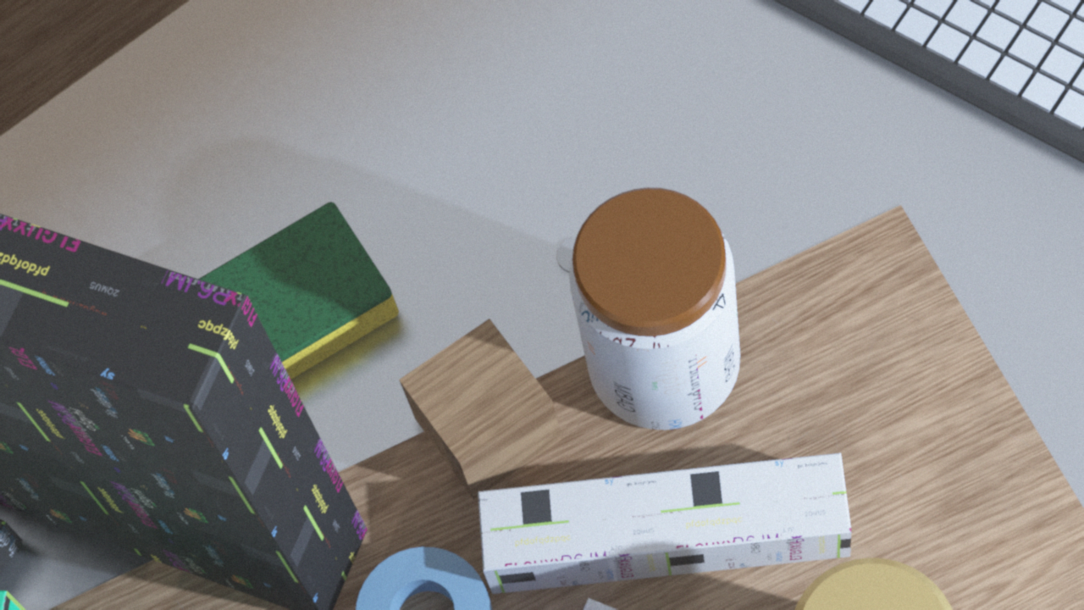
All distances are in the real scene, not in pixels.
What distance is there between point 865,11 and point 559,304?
0.750ft

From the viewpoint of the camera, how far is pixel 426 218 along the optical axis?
4.340ft

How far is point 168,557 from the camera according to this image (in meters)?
1.240

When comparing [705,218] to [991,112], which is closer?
[705,218]

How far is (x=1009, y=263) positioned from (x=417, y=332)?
30.7 cm

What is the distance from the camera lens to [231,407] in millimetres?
1010

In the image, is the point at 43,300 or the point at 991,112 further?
the point at 991,112

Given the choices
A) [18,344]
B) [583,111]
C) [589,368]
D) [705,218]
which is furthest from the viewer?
[583,111]

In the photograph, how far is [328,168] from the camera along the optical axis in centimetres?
134.1

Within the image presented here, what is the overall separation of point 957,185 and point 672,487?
234 millimetres

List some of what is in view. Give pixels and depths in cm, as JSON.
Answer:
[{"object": "block", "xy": [482, 408], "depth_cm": 121.6}, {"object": "jar", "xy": [656, 307], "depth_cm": 114.3}]

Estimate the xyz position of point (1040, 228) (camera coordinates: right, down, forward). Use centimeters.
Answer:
(25.6, -3.9, 128.6)

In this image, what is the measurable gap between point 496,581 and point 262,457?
0.631 feet

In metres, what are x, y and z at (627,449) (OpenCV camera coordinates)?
(0.043, 0.073, 1.258)

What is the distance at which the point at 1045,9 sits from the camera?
4.320 feet

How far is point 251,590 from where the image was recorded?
4.054ft

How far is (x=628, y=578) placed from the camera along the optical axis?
1.228 meters

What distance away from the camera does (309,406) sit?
128.6 centimetres
